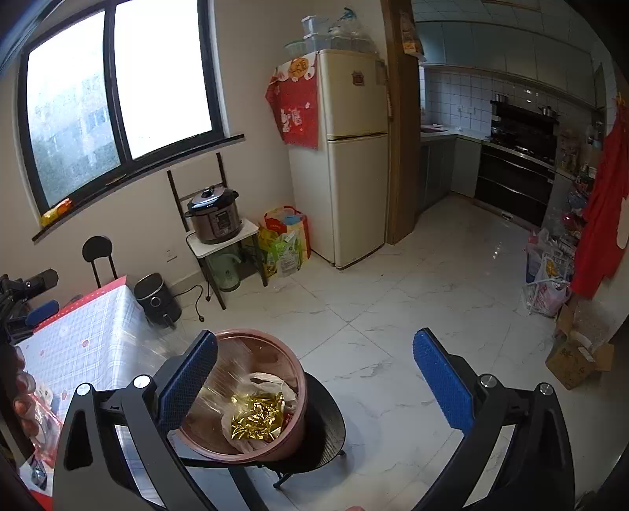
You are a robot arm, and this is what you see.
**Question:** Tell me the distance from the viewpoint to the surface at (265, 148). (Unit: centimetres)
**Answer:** Roughly 154.3 centimetres.

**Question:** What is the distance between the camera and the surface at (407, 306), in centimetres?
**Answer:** Approximately 133.6 centimetres.

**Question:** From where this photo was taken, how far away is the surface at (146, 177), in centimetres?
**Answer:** Estimated at 113.6 centimetres.

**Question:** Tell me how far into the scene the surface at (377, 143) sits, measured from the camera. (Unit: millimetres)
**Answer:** Close to 1307 millimetres.

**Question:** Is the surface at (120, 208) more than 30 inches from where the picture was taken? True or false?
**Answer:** True.

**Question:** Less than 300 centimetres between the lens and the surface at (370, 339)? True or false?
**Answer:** True.

